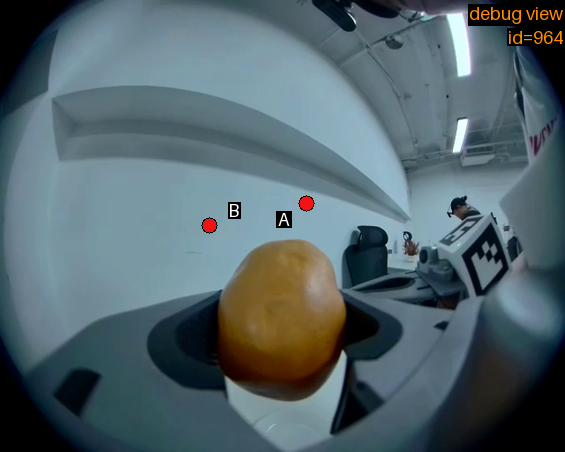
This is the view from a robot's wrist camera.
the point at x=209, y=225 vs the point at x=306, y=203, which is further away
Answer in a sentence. I'd go with the point at x=306, y=203.
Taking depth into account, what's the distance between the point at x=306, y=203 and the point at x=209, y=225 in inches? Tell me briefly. 17.7 inches or so.
